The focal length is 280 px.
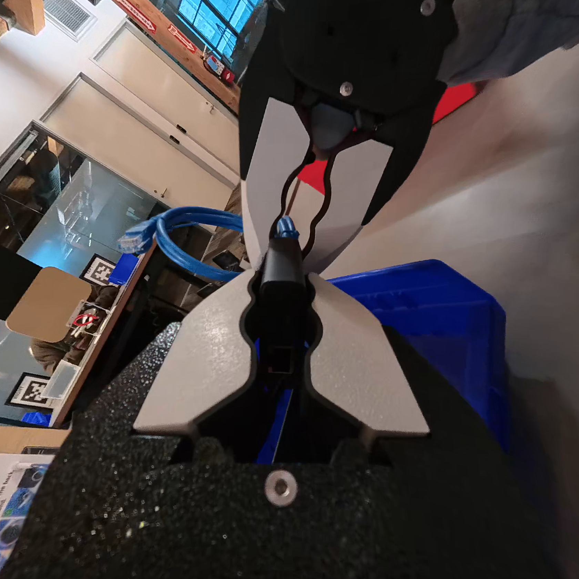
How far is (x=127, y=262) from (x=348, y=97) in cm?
205.8

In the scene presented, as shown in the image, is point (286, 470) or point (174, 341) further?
point (174, 341)

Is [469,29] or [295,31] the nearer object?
[295,31]

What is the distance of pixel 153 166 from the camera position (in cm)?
399.0

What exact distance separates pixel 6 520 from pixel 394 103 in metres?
0.527

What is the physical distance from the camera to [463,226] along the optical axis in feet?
0.999

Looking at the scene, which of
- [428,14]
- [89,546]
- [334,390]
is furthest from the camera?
[428,14]

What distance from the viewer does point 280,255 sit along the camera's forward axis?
0.405ft

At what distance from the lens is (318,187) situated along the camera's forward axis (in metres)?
0.538

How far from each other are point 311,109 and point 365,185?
0.162 ft

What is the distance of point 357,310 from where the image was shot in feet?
0.334

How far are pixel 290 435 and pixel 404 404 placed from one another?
0.698 feet

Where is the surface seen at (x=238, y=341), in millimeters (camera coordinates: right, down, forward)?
(-16, 16, 86)

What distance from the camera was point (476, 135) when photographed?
34.9 centimetres

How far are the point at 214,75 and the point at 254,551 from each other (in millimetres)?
4091

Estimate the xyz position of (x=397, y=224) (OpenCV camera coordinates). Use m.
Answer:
(0.143, -0.086, 0.380)

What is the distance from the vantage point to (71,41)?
138.08 inches

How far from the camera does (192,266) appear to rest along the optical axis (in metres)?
0.175

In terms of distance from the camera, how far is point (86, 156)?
342.5 centimetres

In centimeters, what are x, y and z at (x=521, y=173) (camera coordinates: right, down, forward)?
(22.6, -11.3, 28.4)

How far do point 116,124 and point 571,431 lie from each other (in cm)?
497.2

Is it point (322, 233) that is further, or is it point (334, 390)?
point (322, 233)

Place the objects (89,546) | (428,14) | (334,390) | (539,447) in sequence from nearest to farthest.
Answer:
(89,546) → (334,390) → (428,14) → (539,447)
